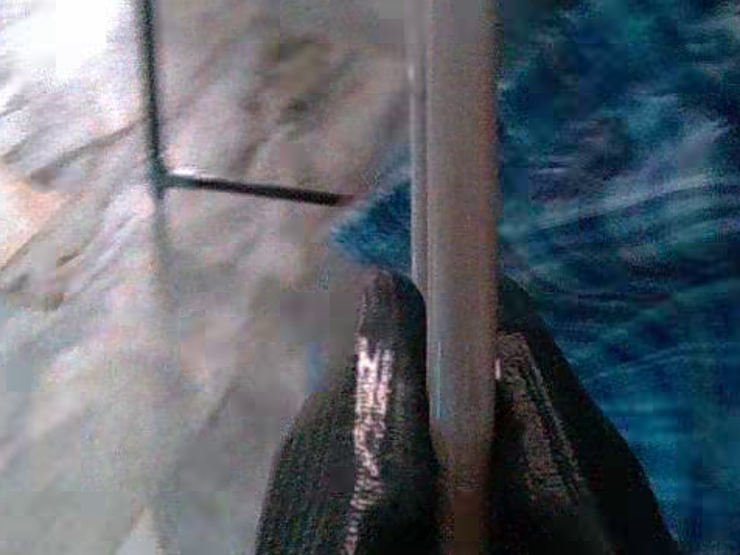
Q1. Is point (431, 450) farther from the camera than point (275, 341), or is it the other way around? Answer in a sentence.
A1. Checking point (431, 450) against point (275, 341), the farther from the camera turns out to be point (275, 341).

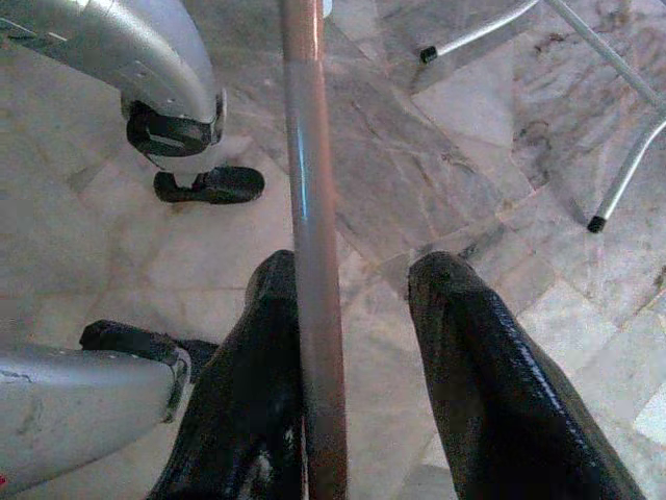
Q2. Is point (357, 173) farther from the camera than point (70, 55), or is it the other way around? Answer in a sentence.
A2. Checking point (357, 173) against point (70, 55), the farther from the camera turns out to be point (357, 173).

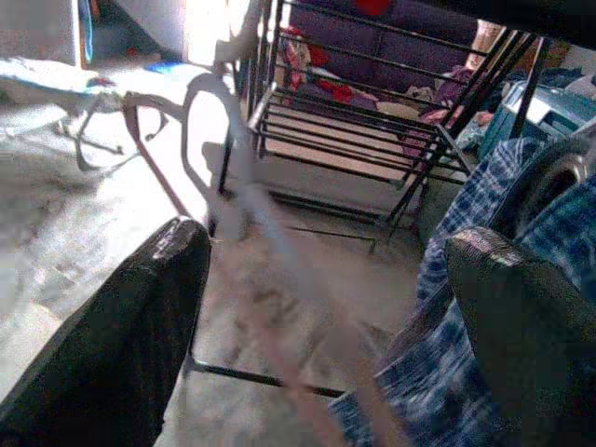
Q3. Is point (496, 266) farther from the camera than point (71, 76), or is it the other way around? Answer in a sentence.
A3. Checking point (496, 266) against point (71, 76), the farther from the camera turns out to be point (71, 76).

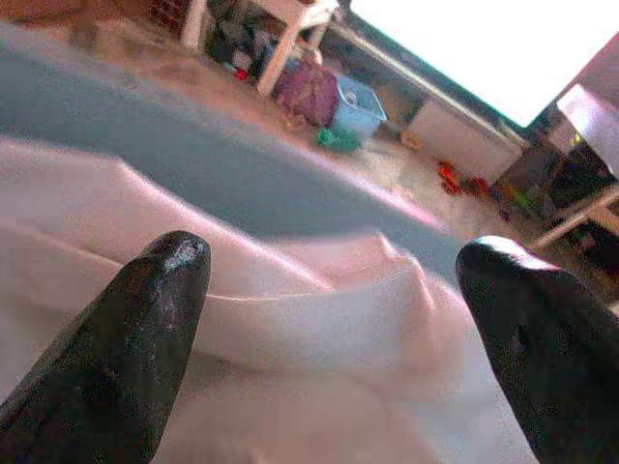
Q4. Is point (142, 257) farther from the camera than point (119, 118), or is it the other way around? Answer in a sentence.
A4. Checking point (142, 257) against point (119, 118), the farther from the camera turns out to be point (119, 118).

